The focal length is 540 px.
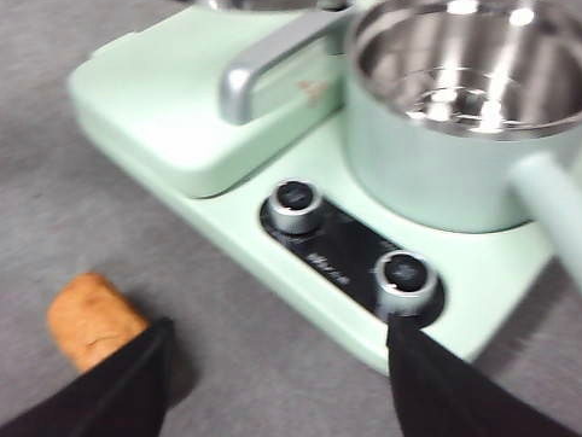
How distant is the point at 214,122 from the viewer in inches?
14.71

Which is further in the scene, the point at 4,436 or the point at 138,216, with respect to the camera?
the point at 138,216

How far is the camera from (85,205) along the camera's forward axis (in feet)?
1.467

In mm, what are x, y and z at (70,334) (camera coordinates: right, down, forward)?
(-130, 69, 322)

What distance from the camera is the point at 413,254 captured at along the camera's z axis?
1.044 feet

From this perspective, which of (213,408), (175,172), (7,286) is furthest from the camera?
(7,286)

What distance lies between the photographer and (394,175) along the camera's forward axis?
1.115 feet

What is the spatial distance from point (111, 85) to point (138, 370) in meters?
0.352

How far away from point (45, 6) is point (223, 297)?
486 millimetres

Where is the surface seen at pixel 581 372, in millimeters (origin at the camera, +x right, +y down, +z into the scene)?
(182, 96, 350)

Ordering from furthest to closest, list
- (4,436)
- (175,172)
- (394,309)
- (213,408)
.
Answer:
(175,172) → (213,408) → (394,309) → (4,436)

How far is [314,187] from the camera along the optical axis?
0.353 meters

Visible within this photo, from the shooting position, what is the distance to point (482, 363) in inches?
13.95

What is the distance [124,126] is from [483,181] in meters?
0.241

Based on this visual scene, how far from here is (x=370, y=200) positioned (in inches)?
14.59

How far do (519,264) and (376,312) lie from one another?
0.096 m

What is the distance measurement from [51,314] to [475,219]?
0.268m

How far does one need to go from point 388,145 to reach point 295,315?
0.442ft

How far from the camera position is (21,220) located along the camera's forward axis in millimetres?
439

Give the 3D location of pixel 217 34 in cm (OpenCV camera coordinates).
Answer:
(-6.0, -15.3, 44.6)

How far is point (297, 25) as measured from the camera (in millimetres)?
381

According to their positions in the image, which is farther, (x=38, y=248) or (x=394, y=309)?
(x=38, y=248)

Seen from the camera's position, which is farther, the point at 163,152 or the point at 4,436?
the point at 163,152
